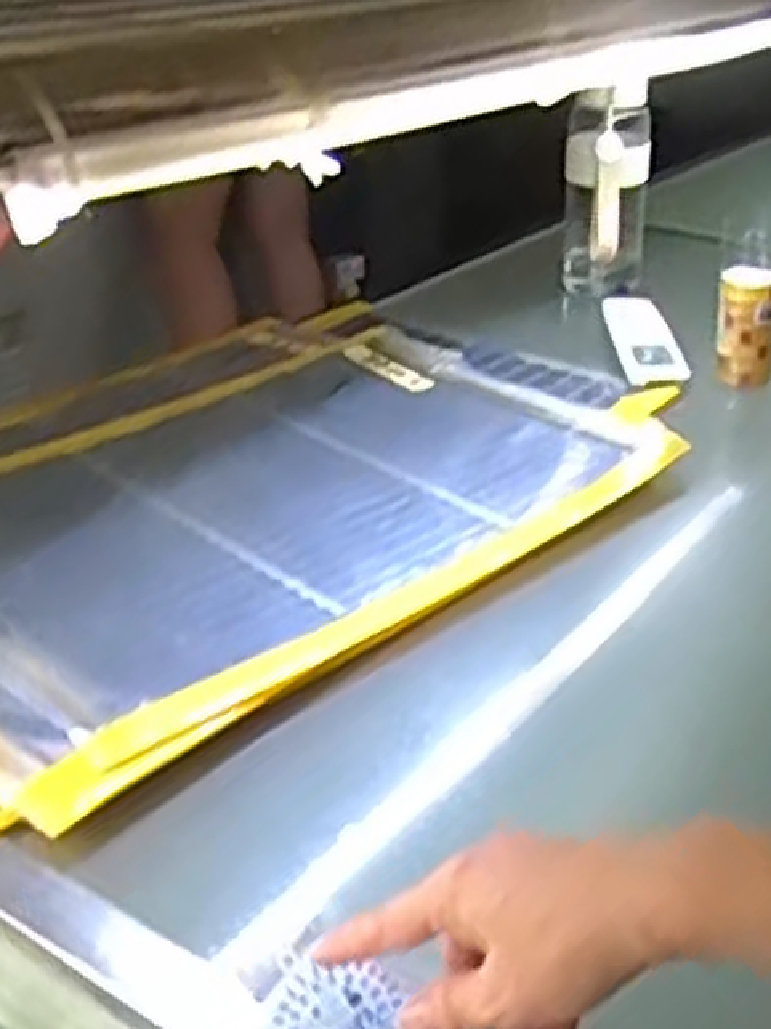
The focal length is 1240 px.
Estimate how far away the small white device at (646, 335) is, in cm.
112.5
